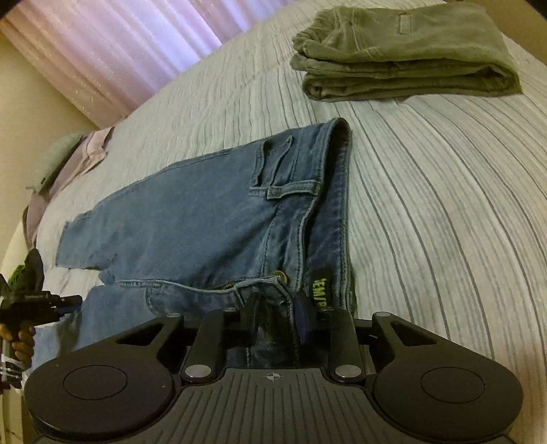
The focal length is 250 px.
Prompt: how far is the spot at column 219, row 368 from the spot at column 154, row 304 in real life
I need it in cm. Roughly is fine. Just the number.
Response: 19

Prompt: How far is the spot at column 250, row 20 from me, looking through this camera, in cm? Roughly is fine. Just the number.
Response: 106

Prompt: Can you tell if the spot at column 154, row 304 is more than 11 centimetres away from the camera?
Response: yes

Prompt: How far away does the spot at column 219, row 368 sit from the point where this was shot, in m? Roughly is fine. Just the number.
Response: 0.06

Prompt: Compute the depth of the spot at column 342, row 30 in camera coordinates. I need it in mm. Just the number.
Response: 243

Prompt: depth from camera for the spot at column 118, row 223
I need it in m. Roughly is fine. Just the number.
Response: 0.43

